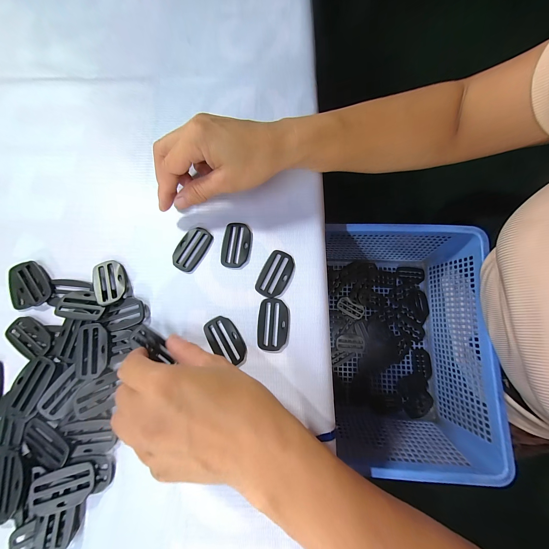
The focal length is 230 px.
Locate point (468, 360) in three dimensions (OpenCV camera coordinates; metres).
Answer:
(0.257, 0.115, 0.310)

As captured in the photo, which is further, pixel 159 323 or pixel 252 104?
pixel 252 104

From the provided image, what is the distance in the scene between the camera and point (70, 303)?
217 mm

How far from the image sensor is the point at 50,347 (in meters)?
0.21

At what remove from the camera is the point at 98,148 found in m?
0.26

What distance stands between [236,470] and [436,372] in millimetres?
360

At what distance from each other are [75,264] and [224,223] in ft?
0.51

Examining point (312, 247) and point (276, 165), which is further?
point (312, 247)

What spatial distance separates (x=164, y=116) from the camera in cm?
27.7

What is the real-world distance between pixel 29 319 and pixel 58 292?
34mm

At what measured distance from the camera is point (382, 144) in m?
0.23

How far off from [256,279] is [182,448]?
0.451ft

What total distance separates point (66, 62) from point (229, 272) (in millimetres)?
363

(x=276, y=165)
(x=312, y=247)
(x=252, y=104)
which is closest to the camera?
(x=276, y=165)

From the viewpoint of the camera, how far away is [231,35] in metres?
0.31

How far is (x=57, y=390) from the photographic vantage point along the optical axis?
0.652ft

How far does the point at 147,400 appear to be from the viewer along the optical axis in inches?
5.14

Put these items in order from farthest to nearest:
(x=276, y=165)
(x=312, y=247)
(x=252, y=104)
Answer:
(x=252, y=104)
(x=312, y=247)
(x=276, y=165)

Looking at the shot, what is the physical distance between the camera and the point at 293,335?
0.699 ft

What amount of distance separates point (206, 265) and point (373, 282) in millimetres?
294

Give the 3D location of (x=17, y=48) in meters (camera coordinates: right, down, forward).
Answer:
(-0.346, -0.303, 0.313)

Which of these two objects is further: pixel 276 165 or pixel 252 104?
pixel 252 104

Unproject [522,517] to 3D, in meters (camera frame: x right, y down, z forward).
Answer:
(0.308, 0.301, 0.289)
